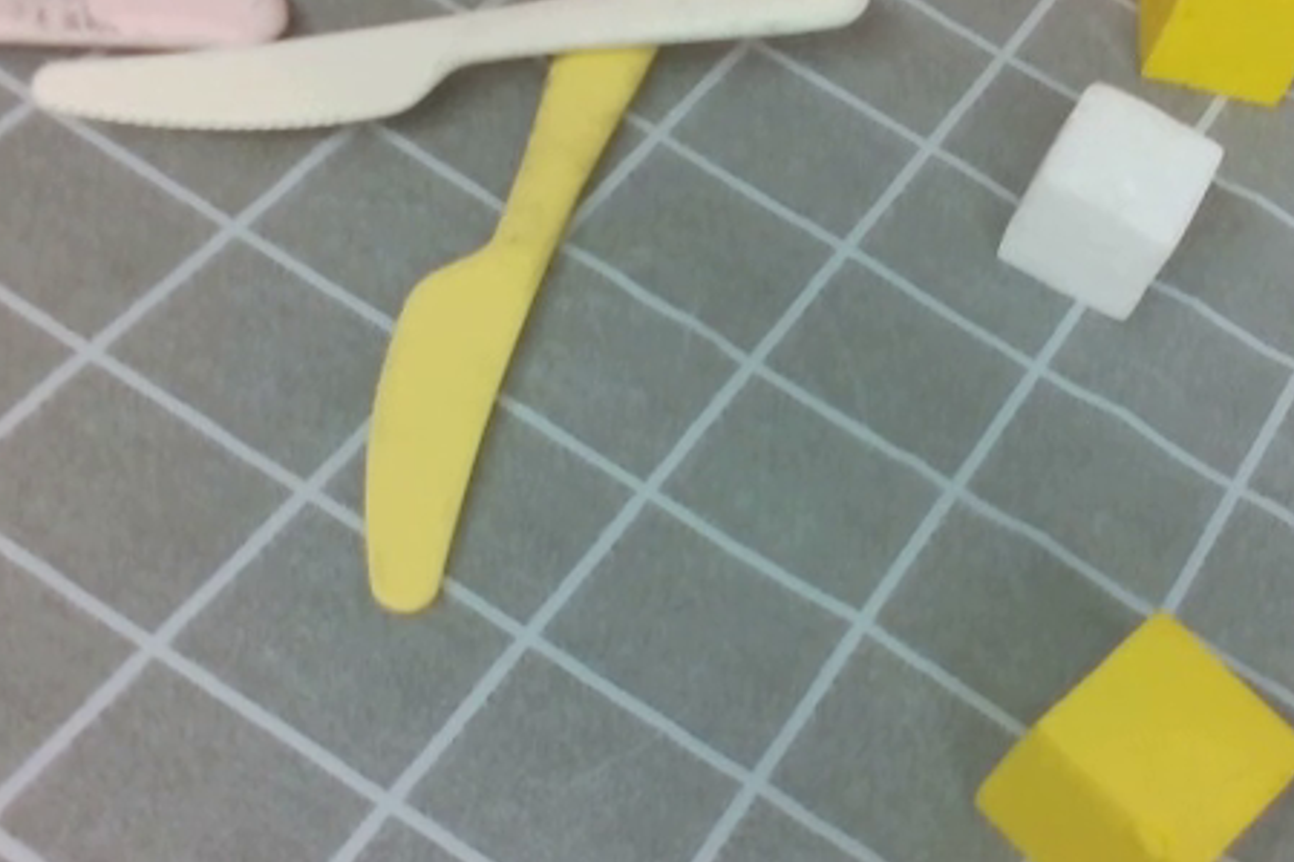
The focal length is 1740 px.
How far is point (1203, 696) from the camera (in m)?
0.290
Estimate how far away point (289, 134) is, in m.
0.354
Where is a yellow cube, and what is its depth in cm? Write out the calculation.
Pixel: (1136, 774)
Opposite edges: (1063, 698), (1220, 855)
Size in pixels = √((1220 − 1063)² + (855 − 698)²) = 222 px
True size ≈ 3.4 cm
Distance from the camera = focal length × true size / size in pixels = 1740 × 3.4 / 222 = 26.6 cm
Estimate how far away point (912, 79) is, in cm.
40.2
